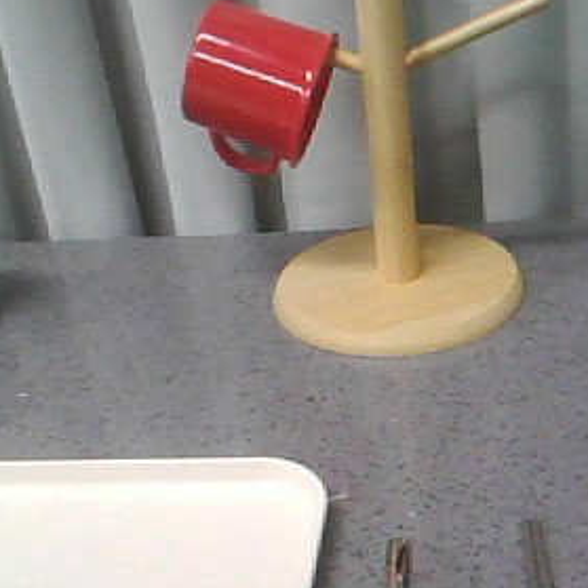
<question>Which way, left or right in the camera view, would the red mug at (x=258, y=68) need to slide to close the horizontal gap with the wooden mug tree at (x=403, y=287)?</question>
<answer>right</answer>
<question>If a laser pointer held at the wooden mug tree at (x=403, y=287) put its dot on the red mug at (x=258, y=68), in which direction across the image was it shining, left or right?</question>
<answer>left</answer>
